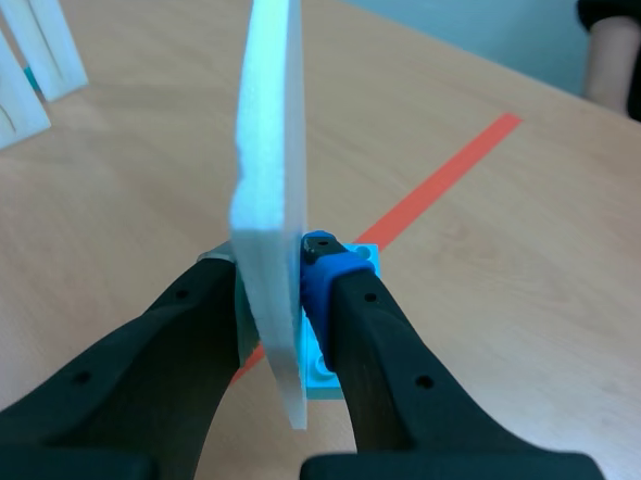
**Say how far the card at (275, 188) is from the spot at (9, 262). Give it in mm.**
301 millimetres

**Say how far the spot at (573, 173) is from the spot at (166, 43). Give it in mm.**
467 millimetres

**Say how far the spot at (130, 378) is from the spot at (459, 155). Give it in mm.**
374 millimetres

**Say how far the spot at (258, 430) is from the spot at (442, 383). Give it in mm.**
188 millimetres

**Does the card at (275, 188) or the spot at (459, 155) sit farther from the camera?**
the spot at (459, 155)

**closest to cam between the spot at (258, 430) and the spot at (166, 43)?**
the spot at (258, 430)

**closer one? the spot at (573, 173) / the spot at (130, 378)**
the spot at (130, 378)

**I need to know which of the spot at (442, 383) and the spot at (9, 262) is farther from the camera.**
the spot at (9, 262)

